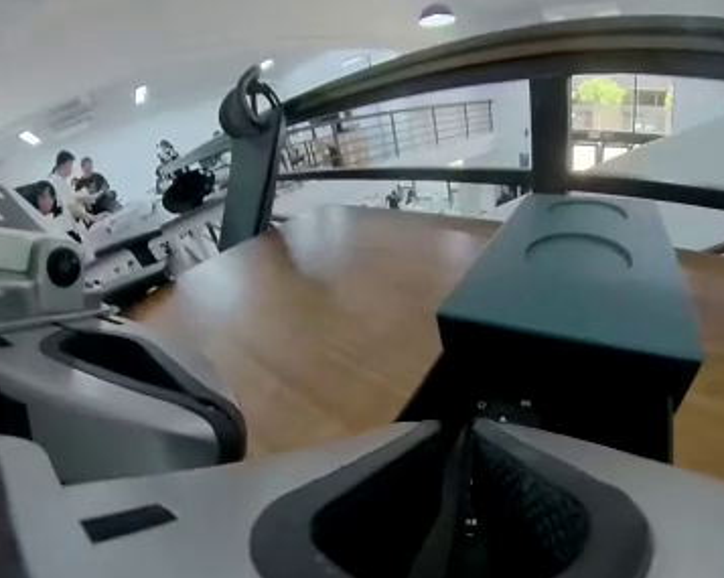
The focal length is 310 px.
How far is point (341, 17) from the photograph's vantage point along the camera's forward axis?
3.908m

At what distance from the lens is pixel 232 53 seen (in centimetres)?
423.8

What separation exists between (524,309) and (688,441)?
0.438 ft

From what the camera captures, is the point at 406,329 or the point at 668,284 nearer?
the point at 668,284

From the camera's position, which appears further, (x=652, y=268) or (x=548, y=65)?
(x=548, y=65)

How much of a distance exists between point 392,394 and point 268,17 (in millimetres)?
5393

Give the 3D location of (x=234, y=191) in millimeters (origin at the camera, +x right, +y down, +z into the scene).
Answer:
(-400, -288, 934)

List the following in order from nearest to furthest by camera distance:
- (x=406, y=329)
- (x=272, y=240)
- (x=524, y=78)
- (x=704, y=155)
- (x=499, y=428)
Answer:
(x=499, y=428)
(x=406, y=329)
(x=524, y=78)
(x=272, y=240)
(x=704, y=155)

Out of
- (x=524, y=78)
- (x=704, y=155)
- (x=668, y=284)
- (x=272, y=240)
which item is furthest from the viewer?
(x=704, y=155)

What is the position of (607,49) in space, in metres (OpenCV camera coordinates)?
(0.286, -0.309, 0.238)

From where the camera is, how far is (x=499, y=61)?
36.1cm

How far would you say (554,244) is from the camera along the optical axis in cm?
20.3

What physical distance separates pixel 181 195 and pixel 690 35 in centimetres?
163.3

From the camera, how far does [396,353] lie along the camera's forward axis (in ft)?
0.853

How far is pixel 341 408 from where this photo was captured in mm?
230

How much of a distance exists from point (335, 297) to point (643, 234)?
0.325m

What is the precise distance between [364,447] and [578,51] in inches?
19.12

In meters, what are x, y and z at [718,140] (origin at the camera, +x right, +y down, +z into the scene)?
(1.778, -0.786, 0.781)

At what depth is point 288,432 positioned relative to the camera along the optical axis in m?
0.225

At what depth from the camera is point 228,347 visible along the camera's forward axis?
1.128ft

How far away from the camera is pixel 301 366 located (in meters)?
0.285

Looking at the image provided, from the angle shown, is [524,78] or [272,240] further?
[272,240]

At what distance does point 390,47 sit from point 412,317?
19.322 ft
